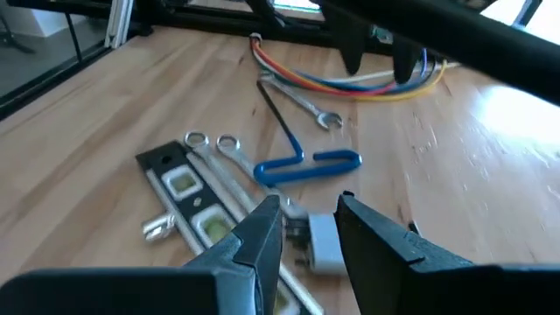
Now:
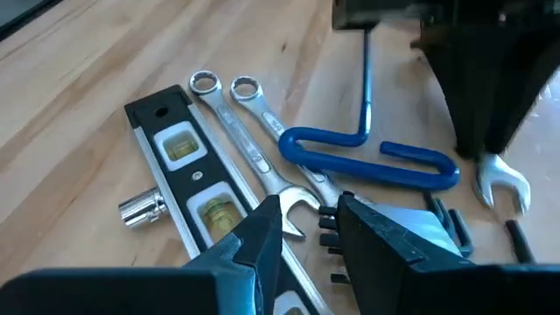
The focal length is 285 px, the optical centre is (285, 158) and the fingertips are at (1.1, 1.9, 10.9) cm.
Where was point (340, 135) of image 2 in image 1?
[289, 158]
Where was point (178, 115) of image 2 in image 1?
[179, 161]
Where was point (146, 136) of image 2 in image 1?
[157, 176]
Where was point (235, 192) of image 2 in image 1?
[226, 211]
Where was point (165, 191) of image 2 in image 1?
[176, 212]
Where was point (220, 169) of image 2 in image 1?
[213, 196]
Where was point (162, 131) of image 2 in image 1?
[167, 172]
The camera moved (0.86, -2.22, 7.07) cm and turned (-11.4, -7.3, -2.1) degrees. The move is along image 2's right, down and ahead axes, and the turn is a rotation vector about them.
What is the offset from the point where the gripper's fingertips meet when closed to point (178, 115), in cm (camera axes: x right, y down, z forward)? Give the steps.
Same point in image 1: (179, 161)
Lens distortion: small
Without the rotation = (179, 161) rotated by (11.4, 7.3, 2.1) degrees = (218, 101)
Shift in x = 218 - 178 = 40 px
Pixels from centre = 218 - 285 = -67 px
Depth = (focal length * move right - pixels from centre * move ahead) / shift = (285 * 0.86 - (-67) * 7.07) / 40 = (245.1 - (-473.69)) / 40 = 718.79 / 40 = 18.0 cm
Right of the camera = (x - centre x) * depth / focal length = (178 - 285) * 18.0 / 285 = -6.8 cm
Down from the camera = (y - centre y) * depth / focal length = (115 - 158) * 18.0 / 285 = -2.7 cm
From the fingertips = (right, down, depth) - fingertips = (-6.8, -2.7, 18.0) - (1.1, 1.9, 10.9) = (-7.9, -4.6, 7.1) cm
Would closing now pinch that exact spot? no
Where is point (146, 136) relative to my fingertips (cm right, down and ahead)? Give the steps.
Same point in image 1: (157, 176)
Lens distortion: small
Without the rotation = (157, 176) rotated by (11.4, 7.3, 2.1) degrees = (198, 116)
Shift in x = 198 - 146 = 52 px
Pixels from centre = 198 - 285 = -87 px
Depth = (focal length * move right - pixels from centre * move ahead) / shift = (285 * 0.86 - (-87) * 7.07) / 52 = (245.1 - (-615.09)) / 52 = 860.19 / 52 = 16.5 cm
Right of the camera = (x - centre x) * depth / focal length = (146 - 285) * 16.5 / 285 = -8.0 cm
Down from the camera = (y - centre y) * depth / focal length = (136 - 158) * 16.5 / 285 = -1.3 cm
From the fingertips = (right, down, depth) - fingertips = (-8.0, -1.3, 16.5) - (1.1, 1.9, 10.9) = (-9.1, -3.2, 5.6) cm
Would closing now pinch that exact spot? no
